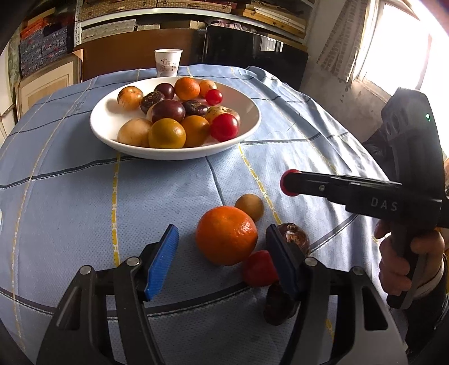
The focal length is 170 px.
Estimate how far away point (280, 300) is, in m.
0.090
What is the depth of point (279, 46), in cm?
99.8
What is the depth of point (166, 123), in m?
0.151
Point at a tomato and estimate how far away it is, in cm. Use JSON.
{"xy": [225, 126], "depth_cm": 17.3}
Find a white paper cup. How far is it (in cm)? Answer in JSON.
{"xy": [167, 58], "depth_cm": 32.3}
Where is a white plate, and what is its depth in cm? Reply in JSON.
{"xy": [108, 117], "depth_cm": 20.4}
